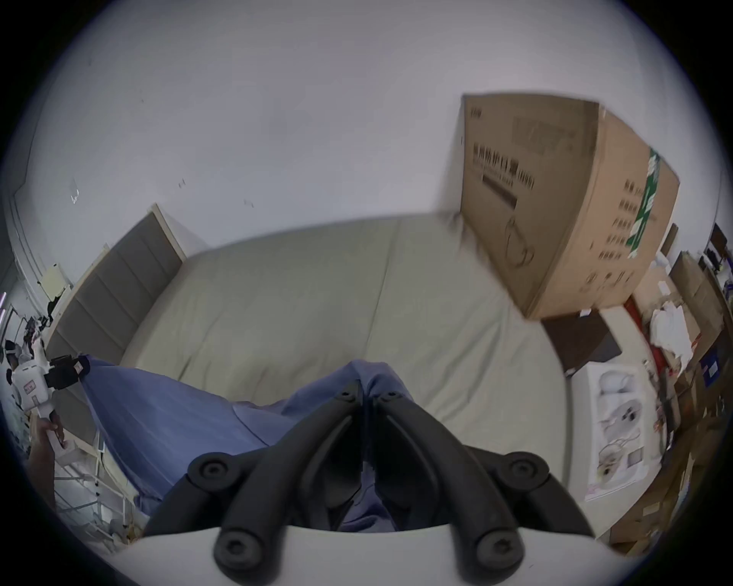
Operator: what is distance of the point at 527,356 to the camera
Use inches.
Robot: 14.9
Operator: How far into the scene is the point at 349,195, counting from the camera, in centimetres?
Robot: 83.2
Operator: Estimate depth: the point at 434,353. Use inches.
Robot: 16.8
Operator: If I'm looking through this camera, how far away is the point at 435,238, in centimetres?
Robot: 72.3
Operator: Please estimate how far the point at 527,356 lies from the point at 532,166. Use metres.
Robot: 0.422
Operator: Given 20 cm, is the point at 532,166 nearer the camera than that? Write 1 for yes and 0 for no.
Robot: 0
